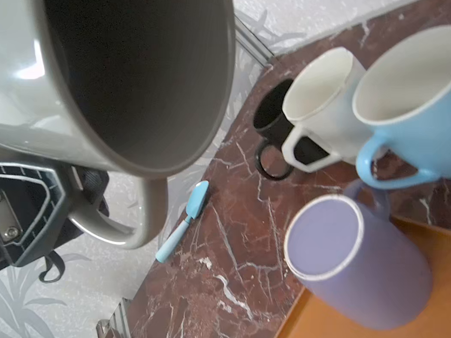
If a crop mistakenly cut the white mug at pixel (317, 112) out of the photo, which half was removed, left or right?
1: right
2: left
1
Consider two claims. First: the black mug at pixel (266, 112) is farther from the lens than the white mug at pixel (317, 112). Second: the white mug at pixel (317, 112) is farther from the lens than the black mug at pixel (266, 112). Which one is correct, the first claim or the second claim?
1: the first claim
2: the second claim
1
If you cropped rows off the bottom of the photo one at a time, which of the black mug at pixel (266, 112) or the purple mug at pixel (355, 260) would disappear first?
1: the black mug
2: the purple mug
2
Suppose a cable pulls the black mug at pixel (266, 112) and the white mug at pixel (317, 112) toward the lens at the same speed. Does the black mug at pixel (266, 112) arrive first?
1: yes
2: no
2
